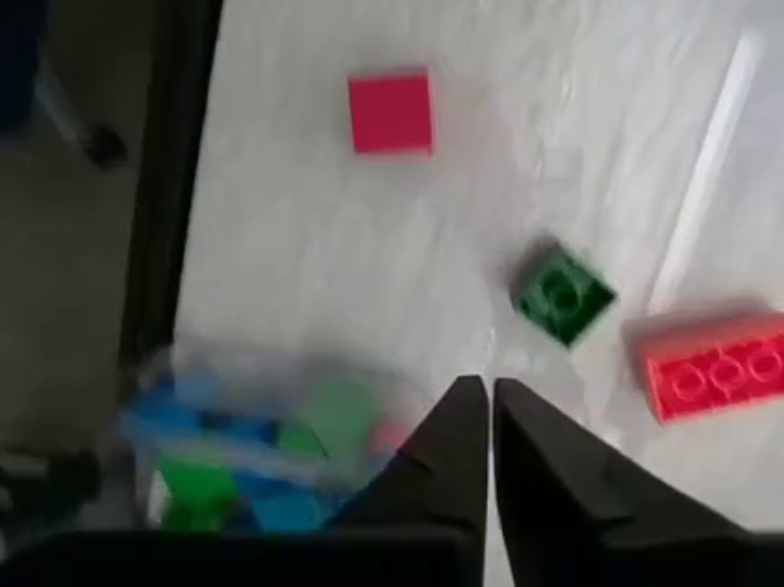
### If someone pokes the left side of the small red block near 393,112 from the camera's perspective, does it slide closer or farther with respect to the red long block near 723,363?
closer

### To shift the view from the small red block near 393,112 toward the small green block near 558,295, should the camera pan right or left?
right

### Going to the small green block near 558,295 after the red long block near 723,363, would the gripper head left or right?
left

